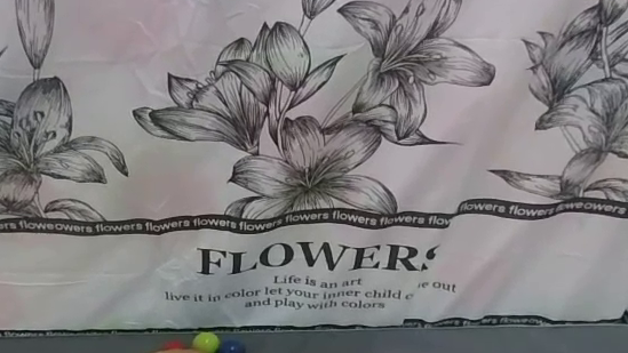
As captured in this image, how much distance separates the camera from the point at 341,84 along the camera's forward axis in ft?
1.783

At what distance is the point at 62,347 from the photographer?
0.666 m

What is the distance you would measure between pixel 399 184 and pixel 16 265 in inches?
17.69

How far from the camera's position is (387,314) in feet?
2.379

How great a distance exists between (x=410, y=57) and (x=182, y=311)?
0.425 m

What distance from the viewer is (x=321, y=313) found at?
71.8 centimetres

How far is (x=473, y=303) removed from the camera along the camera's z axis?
739mm

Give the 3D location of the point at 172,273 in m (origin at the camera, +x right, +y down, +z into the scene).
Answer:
(-0.172, 0.129, 0.648)

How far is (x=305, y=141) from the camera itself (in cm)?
56.9

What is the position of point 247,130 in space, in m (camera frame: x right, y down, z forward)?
(-0.068, -0.051, 0.568)

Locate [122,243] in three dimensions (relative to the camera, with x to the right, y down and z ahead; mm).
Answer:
(-218, 83, 608)

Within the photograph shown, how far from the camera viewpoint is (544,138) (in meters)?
0.713

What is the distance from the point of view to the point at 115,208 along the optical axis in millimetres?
579

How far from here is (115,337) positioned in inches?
27.15
